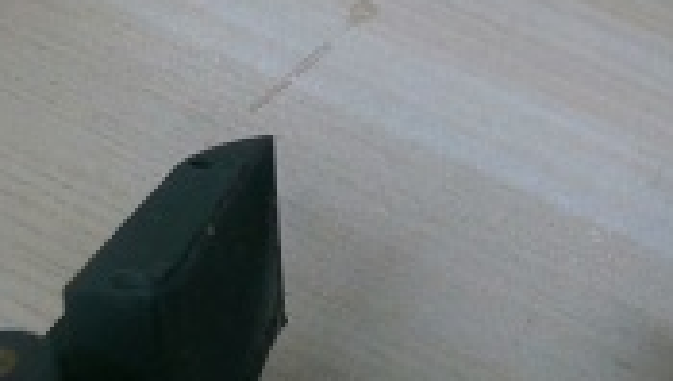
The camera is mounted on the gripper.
**Tell me the distance from the viewpoint to the spot at pixel (451, 36). I need it in cm. Return JSON.**
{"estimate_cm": 13.8}

**Tell me how far it is between the spot at pixel (209, 78) and the spot at pixel (505, 267). I need it in cm. Return JSON.**
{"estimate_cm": 5.6}

**Is the spot at pixel (148, 244) more distant from the camera than 4cm? Return JSON.**
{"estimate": true}

**Find the depth of the spot at pixel (505, 267). I need it in cm. Return JSON.**
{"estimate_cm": 12.0}

**Check which of the spot at pixel (282, 294) and the spot at pixel (209, 78) is farther from the camera. Return JSON.**
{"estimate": "spot at pixel (209, 78)"}

